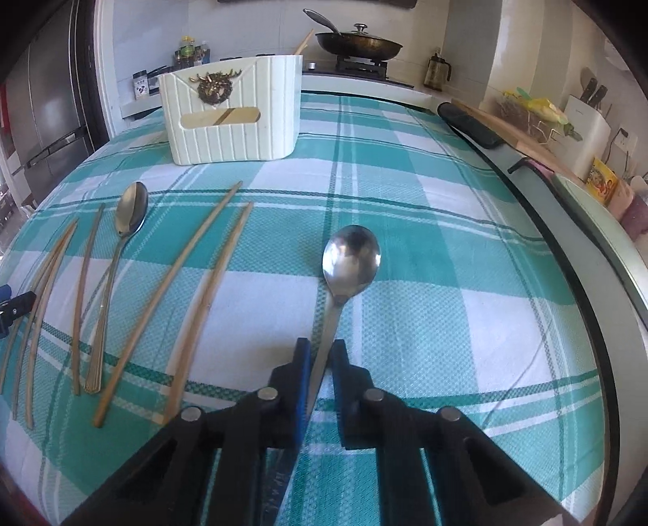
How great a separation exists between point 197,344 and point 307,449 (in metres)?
0.081

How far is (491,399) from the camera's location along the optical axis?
0.109 m

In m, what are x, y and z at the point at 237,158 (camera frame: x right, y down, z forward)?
(-0.096, -0.142, 0.253)

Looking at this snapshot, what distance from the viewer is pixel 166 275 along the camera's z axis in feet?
0.492

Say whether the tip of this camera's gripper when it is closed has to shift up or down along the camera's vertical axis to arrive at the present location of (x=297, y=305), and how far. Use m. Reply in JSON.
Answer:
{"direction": "up", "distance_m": 0.021}

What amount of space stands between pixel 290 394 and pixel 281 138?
25.7cm

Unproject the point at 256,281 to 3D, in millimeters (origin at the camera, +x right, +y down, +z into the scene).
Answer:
(-40, 1, 154)

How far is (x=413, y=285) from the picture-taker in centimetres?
15.8

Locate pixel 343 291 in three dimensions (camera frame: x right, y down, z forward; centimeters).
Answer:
(1.4, 0.7, 14.8)

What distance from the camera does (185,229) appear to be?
18.1 centimetres

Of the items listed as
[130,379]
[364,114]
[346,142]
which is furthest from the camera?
[364,114]

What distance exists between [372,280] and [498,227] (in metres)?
0.184

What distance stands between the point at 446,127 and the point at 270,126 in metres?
0.482

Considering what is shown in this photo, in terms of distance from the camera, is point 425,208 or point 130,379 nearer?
point 130,379

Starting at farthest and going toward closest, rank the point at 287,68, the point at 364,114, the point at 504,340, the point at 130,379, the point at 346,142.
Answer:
the point at 364,114
the point at 346,142
the point at 287,68
the point at 504,340
the point at 130,379

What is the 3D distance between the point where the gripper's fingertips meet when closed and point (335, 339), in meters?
0.010

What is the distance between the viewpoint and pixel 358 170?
25.4 cm

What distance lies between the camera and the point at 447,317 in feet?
0.474

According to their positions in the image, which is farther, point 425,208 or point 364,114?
point 364,114

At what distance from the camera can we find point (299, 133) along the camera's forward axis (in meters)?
0.325

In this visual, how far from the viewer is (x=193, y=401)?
10.4 cm

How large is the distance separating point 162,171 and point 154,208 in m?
0.093

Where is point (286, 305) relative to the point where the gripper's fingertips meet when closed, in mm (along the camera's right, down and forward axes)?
(-21, -22, 16)

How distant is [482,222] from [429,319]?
15.1 cm

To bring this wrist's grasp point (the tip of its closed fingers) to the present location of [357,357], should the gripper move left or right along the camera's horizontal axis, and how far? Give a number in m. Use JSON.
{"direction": "right", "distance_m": 0.019}

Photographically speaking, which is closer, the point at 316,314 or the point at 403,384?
the point at 403,384

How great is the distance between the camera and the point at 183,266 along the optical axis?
15.7 centimetres
